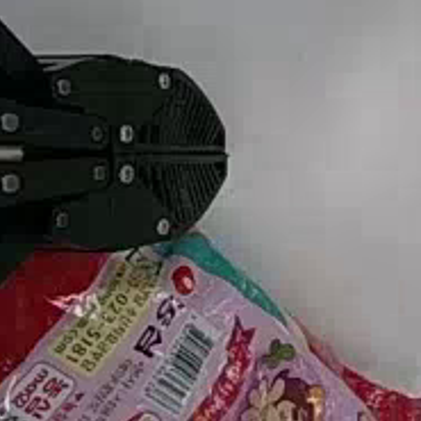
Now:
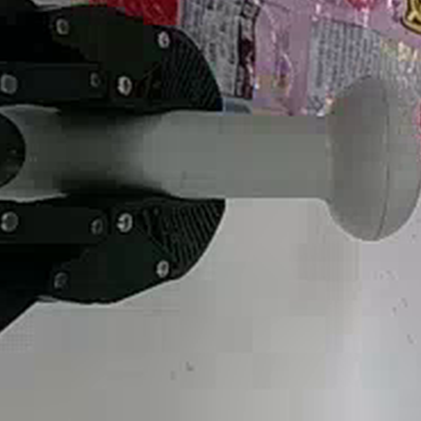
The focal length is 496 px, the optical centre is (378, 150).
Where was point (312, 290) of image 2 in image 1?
out of view
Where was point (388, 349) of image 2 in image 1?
out of view
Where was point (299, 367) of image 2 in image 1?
out of view
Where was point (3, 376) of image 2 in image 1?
out of view
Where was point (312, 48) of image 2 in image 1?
out of view
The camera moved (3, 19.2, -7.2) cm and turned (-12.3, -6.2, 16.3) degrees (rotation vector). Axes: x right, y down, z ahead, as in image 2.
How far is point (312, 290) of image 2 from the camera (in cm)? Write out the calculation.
Same point in image 1: out of view, so can't triangulate
Depth by eye ≈ 32.9 cm
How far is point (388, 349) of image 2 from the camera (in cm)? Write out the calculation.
Same point in image 1: out of view, so can't triangulate
Depth by eye ≈ 36.5 cm
